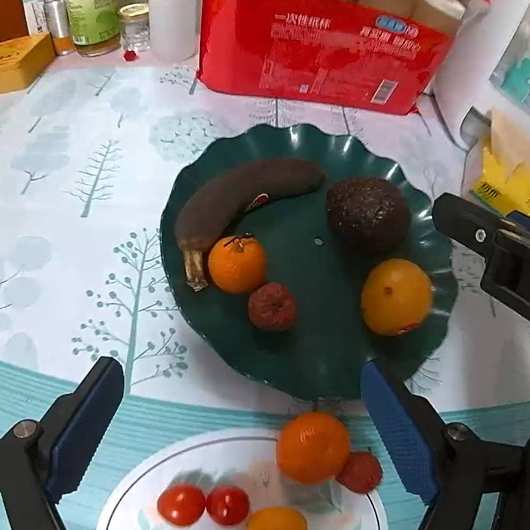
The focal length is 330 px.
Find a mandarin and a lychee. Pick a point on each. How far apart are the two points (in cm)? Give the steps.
Mandarin: at (237, 264), depth ≈ 20.8 cm
Lychee: at (272, 306), depth ≈ 20.3 cm
Offset across the image ≈ 3.4 cm
Depth offset = 20.8 − 20.3 = 0.5 cm
Total distance = √(offset across the image² + depth offset²) = √(3.4² + 0.5²) = 3.4 cm
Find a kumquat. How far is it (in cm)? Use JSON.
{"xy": [276, 526], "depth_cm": 14.8}
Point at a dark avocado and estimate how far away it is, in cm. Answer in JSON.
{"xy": [369, 215], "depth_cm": 21.4}
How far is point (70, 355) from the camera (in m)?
0.204
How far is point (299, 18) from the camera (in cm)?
23.6
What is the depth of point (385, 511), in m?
0.173
